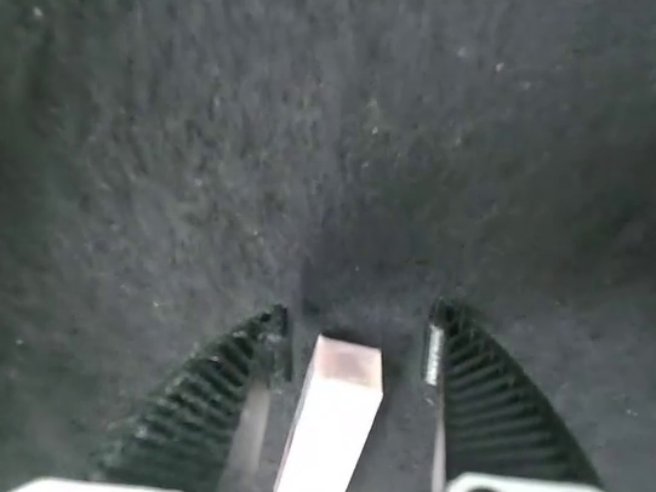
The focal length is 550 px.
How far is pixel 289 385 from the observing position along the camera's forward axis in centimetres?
13.8

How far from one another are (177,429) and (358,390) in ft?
0.136

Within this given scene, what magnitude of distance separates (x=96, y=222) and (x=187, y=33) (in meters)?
0.046

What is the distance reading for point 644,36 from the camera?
0.093m

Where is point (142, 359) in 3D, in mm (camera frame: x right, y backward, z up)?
(-46, -137, -28)

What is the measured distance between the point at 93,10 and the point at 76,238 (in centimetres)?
4.8

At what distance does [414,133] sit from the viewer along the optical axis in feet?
0.343

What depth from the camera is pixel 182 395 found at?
9.9cm

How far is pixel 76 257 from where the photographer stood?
0.408 ft

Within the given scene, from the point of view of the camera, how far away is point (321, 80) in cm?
10.1

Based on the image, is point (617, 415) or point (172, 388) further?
point (617, 415)

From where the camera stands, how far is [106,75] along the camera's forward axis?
104 millimetres

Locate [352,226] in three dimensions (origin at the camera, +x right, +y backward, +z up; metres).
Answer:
(0.005, -0.115, 0.004)

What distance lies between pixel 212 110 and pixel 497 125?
0.054 meters

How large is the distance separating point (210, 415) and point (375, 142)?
59mm

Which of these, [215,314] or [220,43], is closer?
[220,43]

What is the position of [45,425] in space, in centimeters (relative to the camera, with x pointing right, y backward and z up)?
(-7.8, -15.2, -5.0)

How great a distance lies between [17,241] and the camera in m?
0.124

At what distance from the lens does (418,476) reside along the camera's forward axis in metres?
0.150

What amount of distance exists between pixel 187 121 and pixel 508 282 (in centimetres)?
7.5
